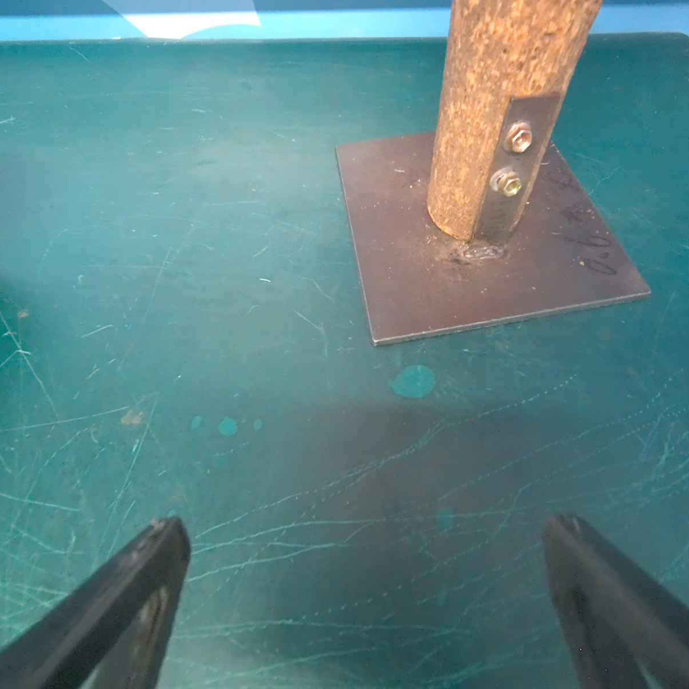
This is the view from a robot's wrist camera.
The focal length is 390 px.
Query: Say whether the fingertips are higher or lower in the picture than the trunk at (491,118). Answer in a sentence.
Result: The fingertips are lower in the picture.
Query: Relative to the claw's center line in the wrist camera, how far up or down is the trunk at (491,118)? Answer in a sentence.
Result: Shift 8.9 cm up to line up.
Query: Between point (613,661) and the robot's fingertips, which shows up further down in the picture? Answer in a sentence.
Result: In the picture, point (613,661) appears further down.
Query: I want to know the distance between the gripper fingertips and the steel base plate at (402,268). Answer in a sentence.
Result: It measures 14.9 cm.
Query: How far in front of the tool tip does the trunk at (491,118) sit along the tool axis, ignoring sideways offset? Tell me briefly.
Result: 12.0 cm from the fingertips.
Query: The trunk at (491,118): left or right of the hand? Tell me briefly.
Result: Easy: right.
